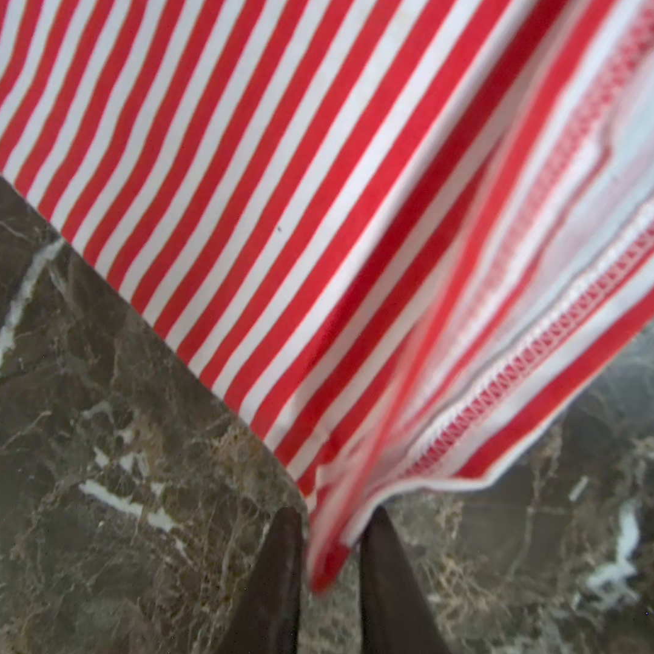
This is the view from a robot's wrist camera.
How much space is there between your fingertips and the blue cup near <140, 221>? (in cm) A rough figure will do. Not in the image.
